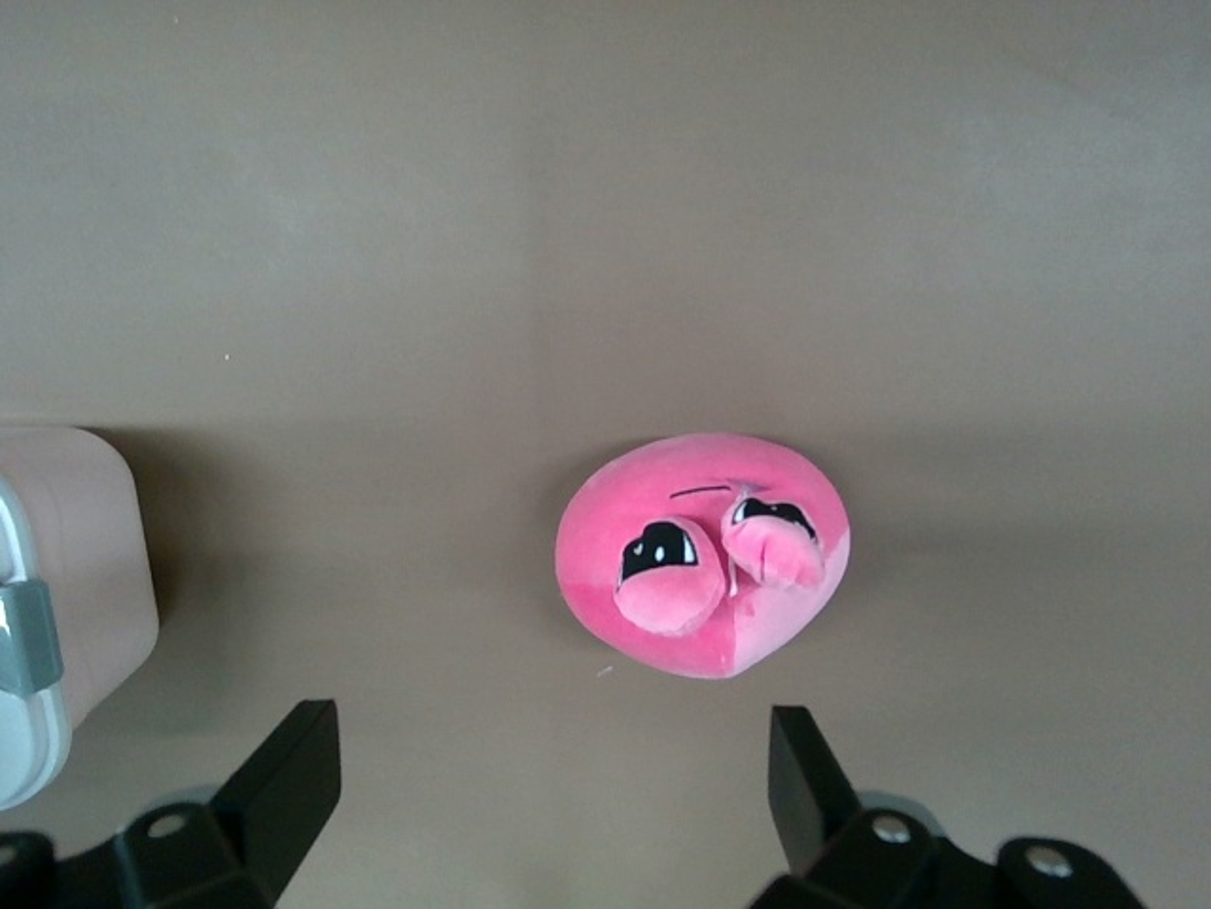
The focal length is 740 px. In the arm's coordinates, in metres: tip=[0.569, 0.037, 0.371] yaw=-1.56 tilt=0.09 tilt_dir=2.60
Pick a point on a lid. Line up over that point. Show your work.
Lid: pixel (35, 728)
Going straight down, the gripper lands at: (613, 442)
Error right in the picture ≈ -0.340 m
Error up in the picture ≈ -0.145 m
Picture right, in the arm's axes = (cos(yaw), sin(yaw)) = (cos(-1.56), sin(-1.56)) = (0.011, -1.000)
Picture up, in the arm's axes = (-sin(yaw), cos(yaw)) = (1.000, 0.011)
Move = error right × picture right + error up × picture up = -0.340 × (0.011, -1.000) + (-0.145) × (1.000, 0.011) = (-0.149, 0.338) m
Target = tip + move = (0.569, 0.037) + (-0.149, 0.338) = (0.420, 0.375) m
Distance to move = √((-0.149)² + 0.338²) = 0.369 m
Lined up before moving (within 0.02 m)? 0.369 ≥ 0.02, so no
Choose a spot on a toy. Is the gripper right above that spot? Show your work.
Toy: pixel (704, 544)
Going straight down, the gripper lands at: (613, 442)
Error right in the picture ≈ 0.051 m
Error up in the picture ≈ -0.024 m
Picture right, in the arm's axes = (cos(yaw), sin(yaw)) = (cos(-1.56), sin(-1.56)) = (0.011, -1.000)
Picture up, in the arm's axes = (-sin(yaw), cos(yaw)) = (1.000, 0.011)
Move = error right × picture right + error up × picture up = 0.051 × (0.011, -1.000) + (-0.024) × (1.000, 0.011) = (-0.023, -0.051) m
Target = tip + move = (0.569, 0.037) + (-0.023, -0.051) = (0.546, -0.014) m
Distance to move = √((-0.023)² + (-0.051)²) = 0.056 m
Lined up (within 0.02 m)? 0.056 ≥ 0.02, so no
